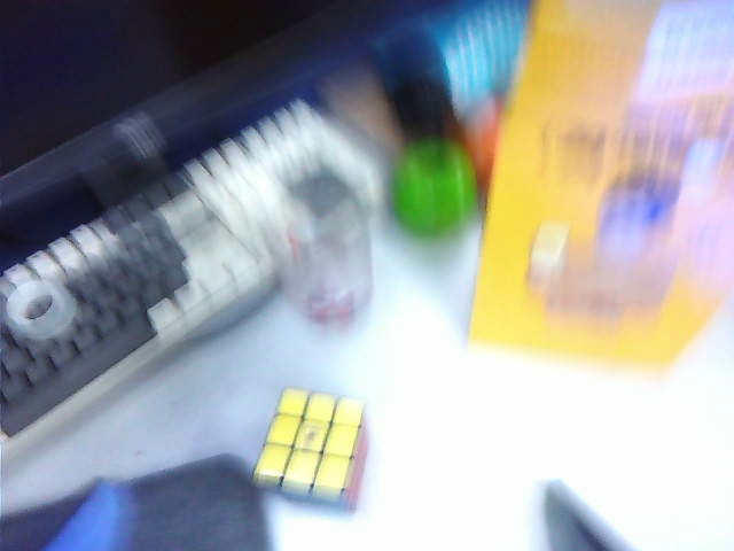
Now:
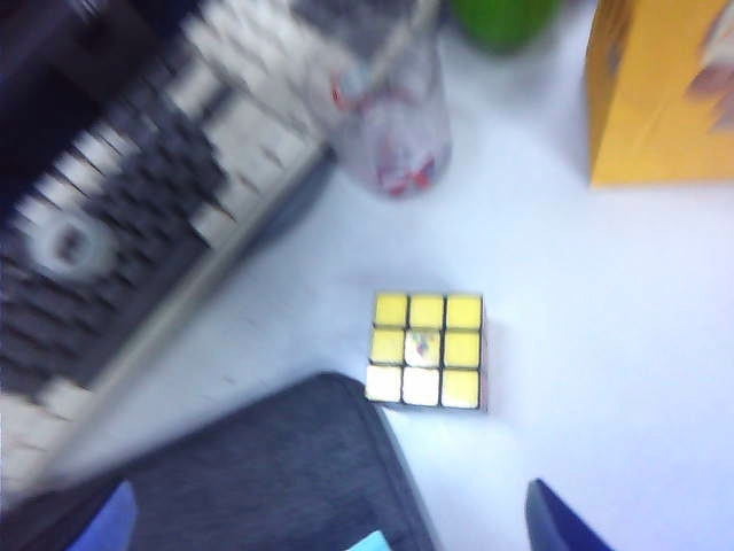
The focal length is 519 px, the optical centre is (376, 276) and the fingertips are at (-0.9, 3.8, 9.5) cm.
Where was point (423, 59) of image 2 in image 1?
[358, 225]
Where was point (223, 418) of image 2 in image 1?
[124, 482]
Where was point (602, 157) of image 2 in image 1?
[473, 322]
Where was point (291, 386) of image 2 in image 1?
[191, 467]
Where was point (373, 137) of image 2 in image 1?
[310, 271]
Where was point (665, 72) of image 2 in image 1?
[508, 264]
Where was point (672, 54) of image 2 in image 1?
[511, 253]
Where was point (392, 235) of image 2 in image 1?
[311, 352]
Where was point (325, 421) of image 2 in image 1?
[214, 499]
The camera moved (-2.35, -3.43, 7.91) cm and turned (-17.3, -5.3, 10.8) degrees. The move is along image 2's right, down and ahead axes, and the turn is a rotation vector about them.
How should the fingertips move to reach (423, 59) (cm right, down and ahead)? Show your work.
In image 1: (358, 225)
Lens distortion: small
Corrected for the turn = (358, 225) rotated by (17.3, 5.3, -10.8) degrees = (381, 58)
Disparity in x = 381 − 423 = -42 px
Pixels from centre = 381 − 376 = 5 px
Depth = (focal length × move right − pixels from centre × move ahead) ÷ disparity = (519 × (-2.35) − 5 × 7.91) ÷ (-42) = (-1219.65 − 39.55) ÷ (-42) = -1259.2 ÷ (-42) = 30.0 cm
Right of the camera = (x − centre x) × depth ÷ focal length = (423 − 376) × 30.0 ÷ 519 = 2.7 cm
Down from the camera = (y − centre y) × depth ÷ focal length = (59 − 276) × 30.0 ÷ 519 = -12.5 cm
From the fingertips = (right, down, depth) − fingertips = (2.7, -12.5, 30.0) − (-0.9, 3.8, 9.5) = (3.6, -16.3, 20.5) cm
Between the fingers? no
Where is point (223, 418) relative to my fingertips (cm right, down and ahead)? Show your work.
In image 1: (124, 482)
Lens distortion: small
Corrected for the turn = (124, 482) rotated by (17.3, 5.3, -10.8) degrees = (221, 346)
Disparity in y = 346 − 418 = -72 px
Pixels from centre = 346 − 276 = 70 px
Depth = (focal length × move down − pixels from centre × move ahead) ÷ disparity = (519 × (-3.43) − 70 × 7.91) ÷ (-72) = (-1780.17 − 553.7) ÷ (-72) = -2333.87 ÷ (-72) = 32.4 cm
Right of the camera = (x − centre x) × depth ÷ focal length = (223 − 376) × 32.4 ÷ 519 = -9.6 cm
Down from the camera = (y − centre y) × depth ÷ focal length = (418 − 276) × 32.4 ÷ 519 = 8.9 cm
From the fingertips = (right, down, depth) − fingertips = (-9.6, 8.9, 32.4) − (-0.9, 3.8, 9.5) = (-8.7, 5.1, 22.9) cm
Between the fingers? no
